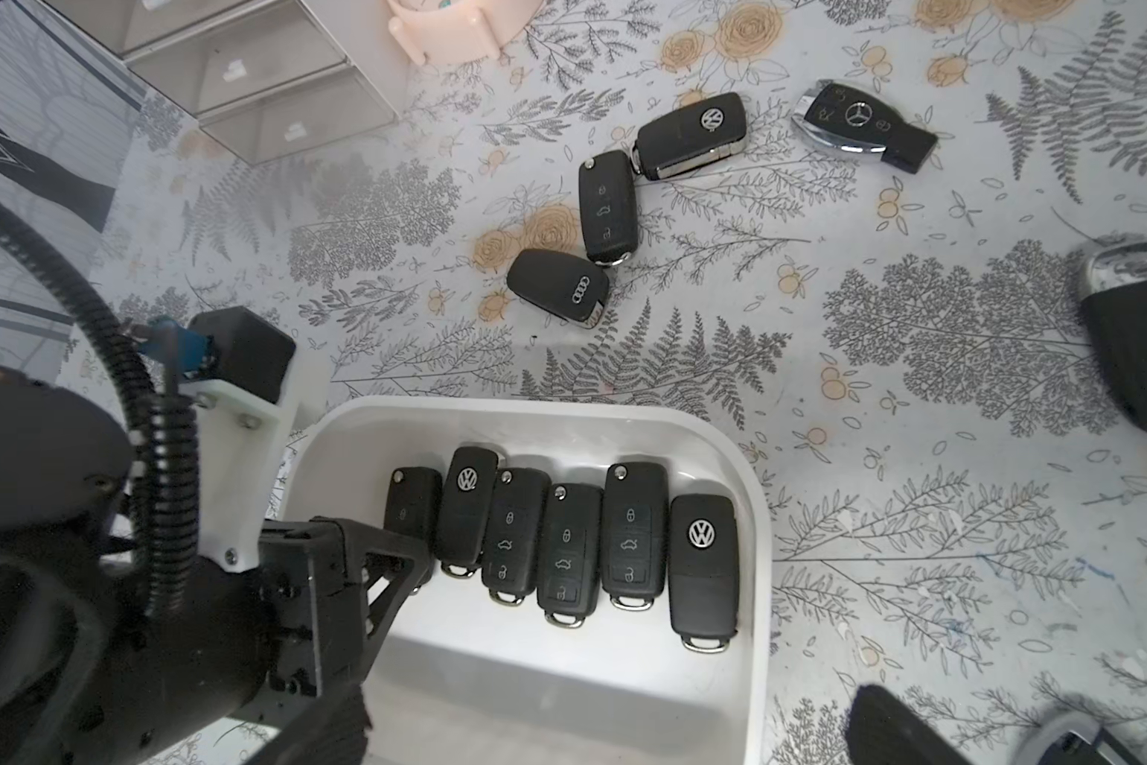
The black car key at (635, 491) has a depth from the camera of 25.8 centimetres.
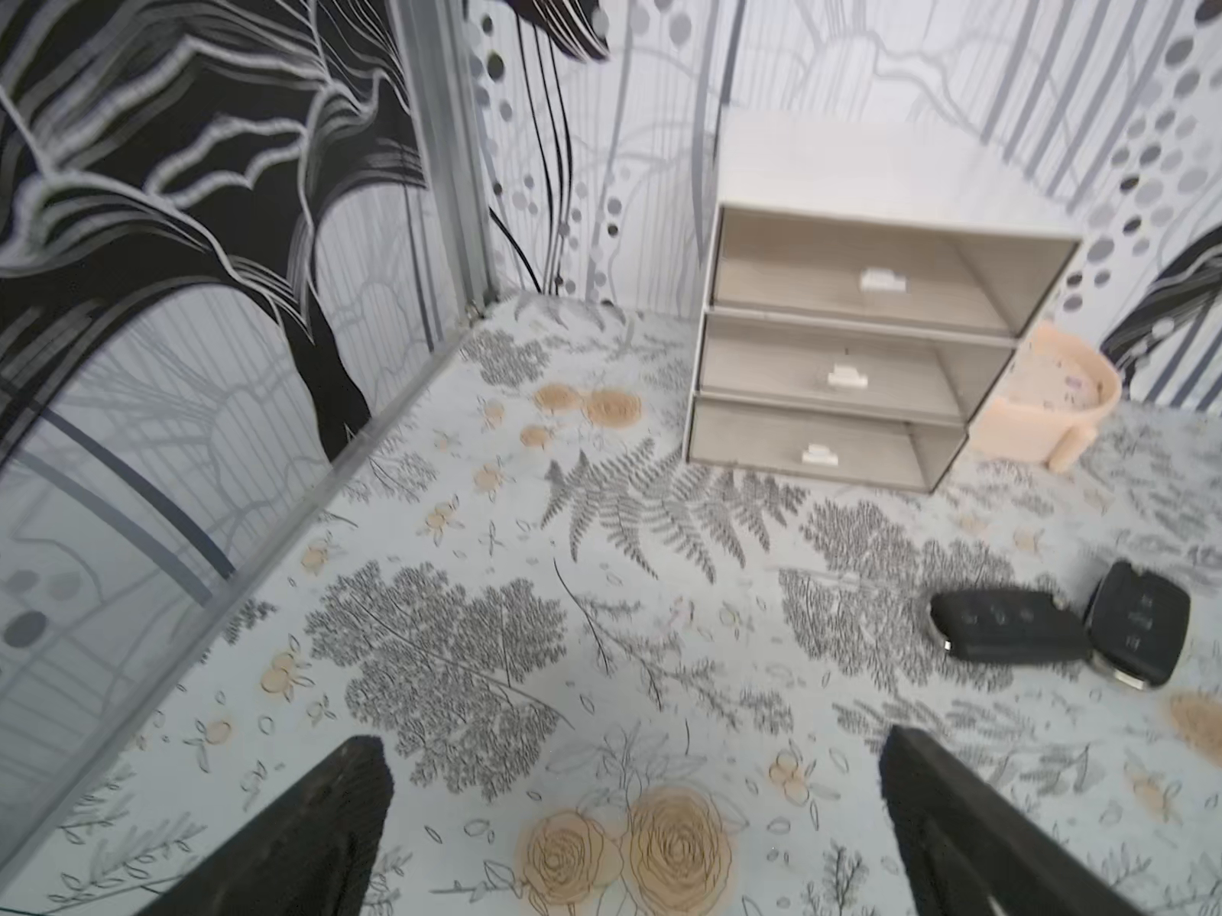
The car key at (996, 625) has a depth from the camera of 24.2 centimetres.
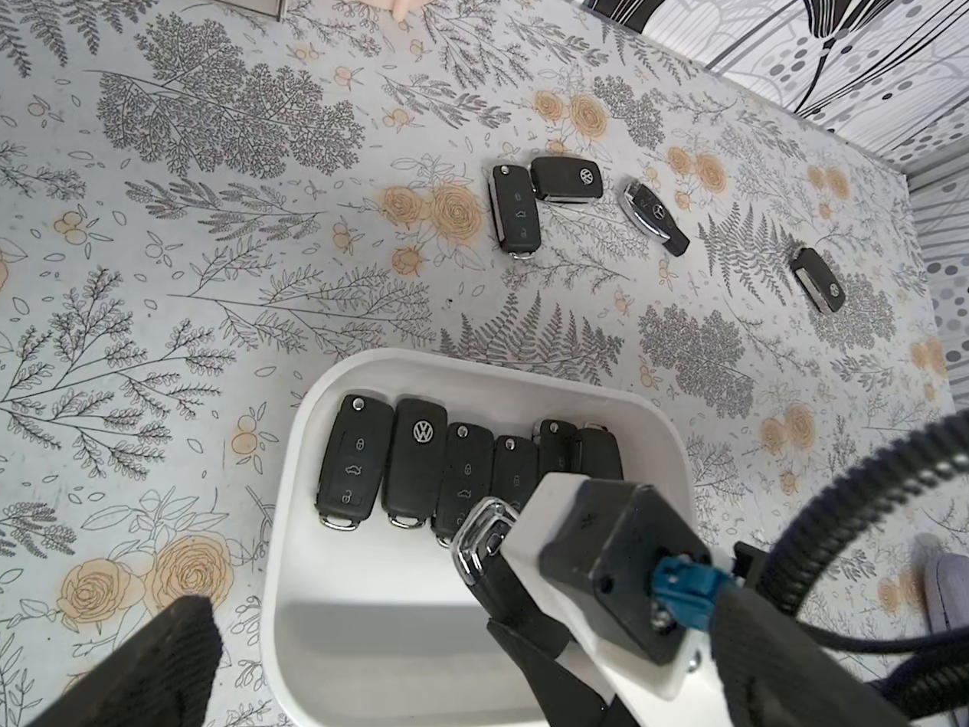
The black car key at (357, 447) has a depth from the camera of 29.3 centimetres.
